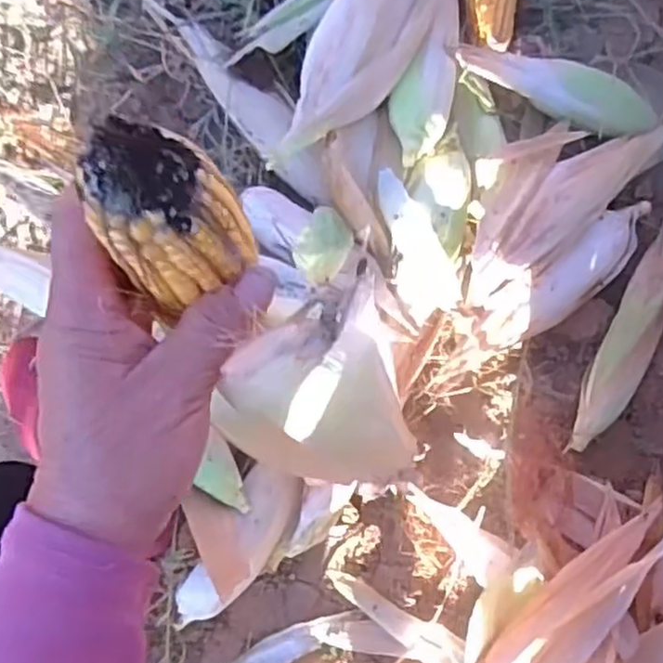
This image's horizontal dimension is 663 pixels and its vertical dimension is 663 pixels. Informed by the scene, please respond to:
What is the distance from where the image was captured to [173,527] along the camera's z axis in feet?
2.286

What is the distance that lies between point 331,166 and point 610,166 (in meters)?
0.258

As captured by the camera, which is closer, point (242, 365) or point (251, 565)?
point (242, 365)

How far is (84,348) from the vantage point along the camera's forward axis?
251 millimetres

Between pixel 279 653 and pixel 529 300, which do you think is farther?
pixel 279 653

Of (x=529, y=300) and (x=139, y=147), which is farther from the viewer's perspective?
(x=529, y=300)

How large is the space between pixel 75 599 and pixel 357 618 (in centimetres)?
52.6

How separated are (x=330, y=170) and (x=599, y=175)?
0.248 m

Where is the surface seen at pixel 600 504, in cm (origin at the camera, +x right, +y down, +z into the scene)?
(24.8, 15.9, 62.6)

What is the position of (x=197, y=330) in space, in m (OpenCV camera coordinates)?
(-0.046, 0.000, 0.257)

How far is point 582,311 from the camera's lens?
0.703 meters

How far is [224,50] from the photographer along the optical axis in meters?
0.711

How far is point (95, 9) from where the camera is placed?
0.745 meters

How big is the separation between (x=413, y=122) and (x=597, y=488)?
37.5 cm

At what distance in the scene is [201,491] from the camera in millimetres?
708

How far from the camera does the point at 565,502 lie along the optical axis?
24.25 inches

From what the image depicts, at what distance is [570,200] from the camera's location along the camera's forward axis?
645 mm

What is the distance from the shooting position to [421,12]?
0.692 metres

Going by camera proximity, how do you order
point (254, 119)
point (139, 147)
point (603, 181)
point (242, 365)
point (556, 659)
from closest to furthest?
point (139, 147)
point (242, 365)
point (556, 659)
point (603, 181)
point (254, 119)

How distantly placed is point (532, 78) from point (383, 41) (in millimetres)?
148

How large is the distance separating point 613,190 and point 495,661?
44.7 cm

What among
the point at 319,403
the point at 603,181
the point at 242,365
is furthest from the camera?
the point at 603,181

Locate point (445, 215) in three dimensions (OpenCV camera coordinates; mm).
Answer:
(107, -107, 674)
